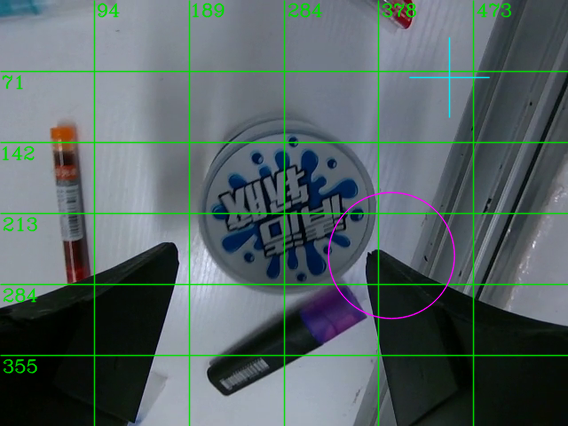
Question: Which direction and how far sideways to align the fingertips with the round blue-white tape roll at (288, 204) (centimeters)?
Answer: 0.8 right

